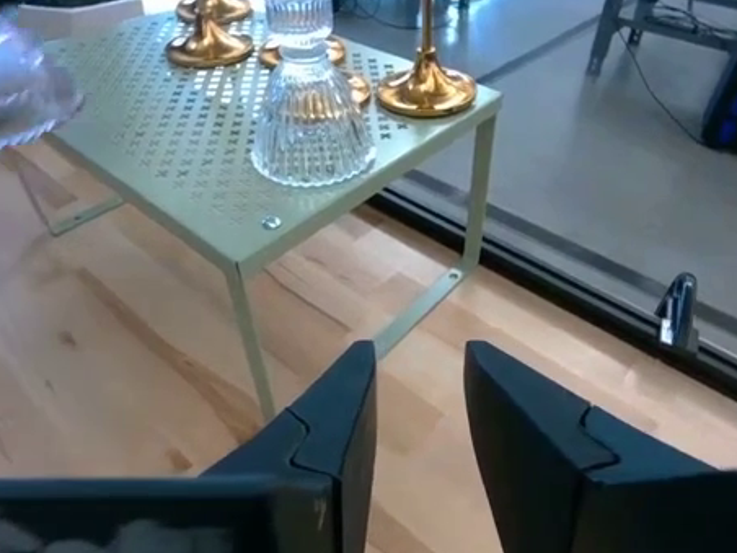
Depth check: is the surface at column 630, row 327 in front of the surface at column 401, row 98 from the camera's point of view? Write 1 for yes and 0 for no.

0

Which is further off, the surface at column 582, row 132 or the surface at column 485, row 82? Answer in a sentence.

The surface at column 485, row 82 is farther.

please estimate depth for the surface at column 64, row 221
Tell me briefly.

Around 50.1 cm.

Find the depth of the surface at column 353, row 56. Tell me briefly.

Estimated at 40.2 cm.

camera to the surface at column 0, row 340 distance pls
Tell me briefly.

39.8 cm from the camera.

